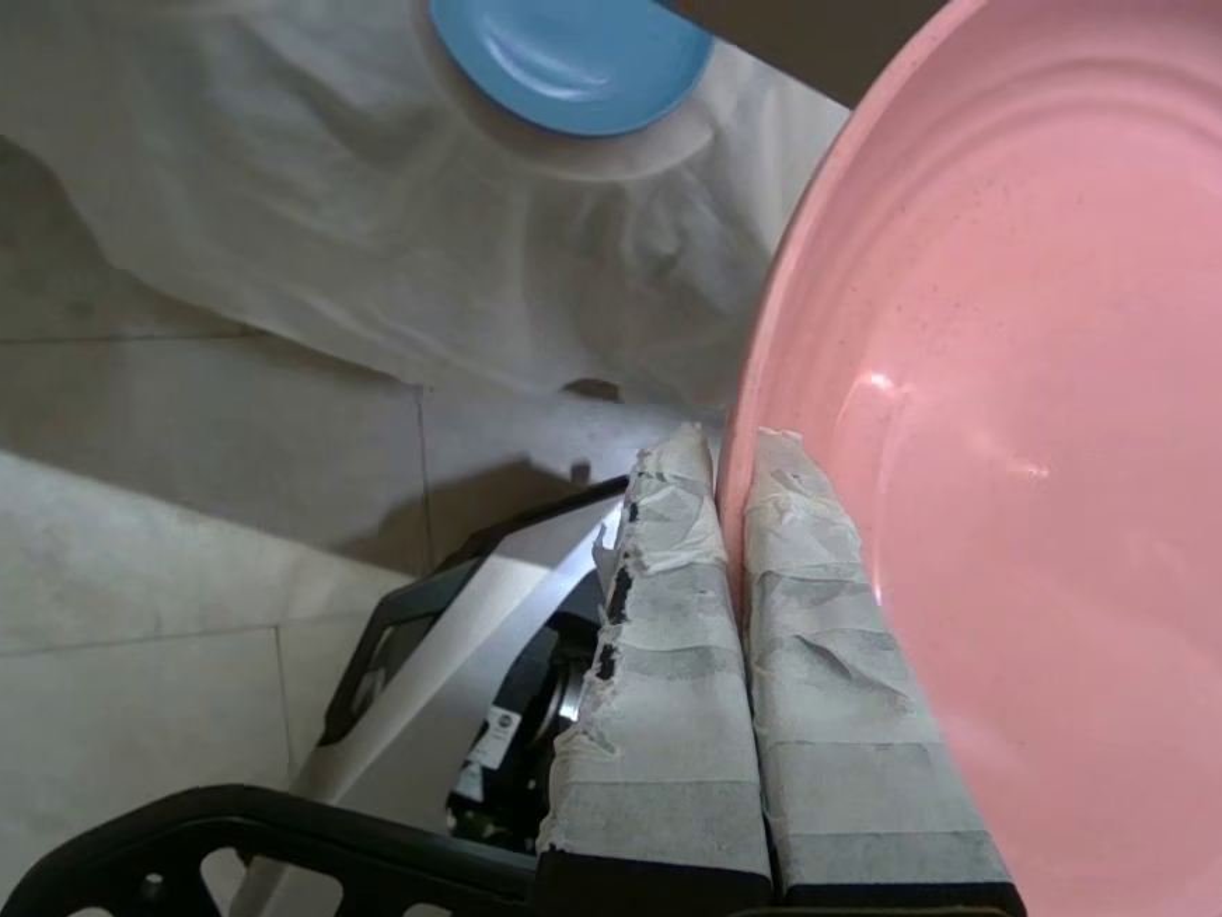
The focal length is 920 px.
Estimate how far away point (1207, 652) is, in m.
0.178
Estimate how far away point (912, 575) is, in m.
0.163
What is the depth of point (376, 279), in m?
0.693
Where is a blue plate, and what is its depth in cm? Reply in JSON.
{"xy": [572, 56], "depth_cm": 58.2}
